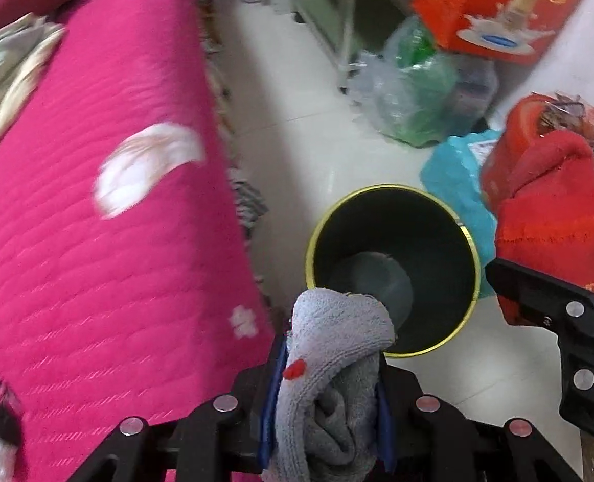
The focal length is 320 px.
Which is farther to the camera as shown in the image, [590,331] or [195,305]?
[195,305]

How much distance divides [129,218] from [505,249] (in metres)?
0.22

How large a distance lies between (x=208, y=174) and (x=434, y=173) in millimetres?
521

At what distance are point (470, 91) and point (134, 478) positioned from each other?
72.8 centimetres

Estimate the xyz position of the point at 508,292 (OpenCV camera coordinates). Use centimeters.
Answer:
(8.3, 1.9, 10.3)

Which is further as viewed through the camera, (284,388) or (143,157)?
(143,157)

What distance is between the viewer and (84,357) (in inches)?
5.93

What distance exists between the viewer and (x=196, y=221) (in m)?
0.23

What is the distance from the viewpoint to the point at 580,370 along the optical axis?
5.5cm

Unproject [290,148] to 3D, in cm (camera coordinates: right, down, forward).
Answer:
(-1.8, -22.5, 74.5)

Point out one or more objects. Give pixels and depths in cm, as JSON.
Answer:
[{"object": "pink bed", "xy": [75, 248], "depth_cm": 17.5}, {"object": "blue bag", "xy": [454, 182], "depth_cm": 57.4}, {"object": "rolled grey sock", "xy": [334, 381], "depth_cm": 7.9}, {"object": "red sock", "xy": [556, 227], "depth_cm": 9.2}, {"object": "green plastic bag", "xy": [418, 89], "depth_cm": 53.5}]

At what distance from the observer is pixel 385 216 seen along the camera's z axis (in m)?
0.51

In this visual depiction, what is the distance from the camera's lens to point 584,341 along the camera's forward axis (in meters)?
0.06

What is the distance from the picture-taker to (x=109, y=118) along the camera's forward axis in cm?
21.8

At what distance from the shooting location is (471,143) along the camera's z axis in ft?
1.79

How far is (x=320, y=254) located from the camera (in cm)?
46.6

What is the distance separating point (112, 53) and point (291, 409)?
1.199 ft

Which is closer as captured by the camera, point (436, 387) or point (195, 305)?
point (195, 305)
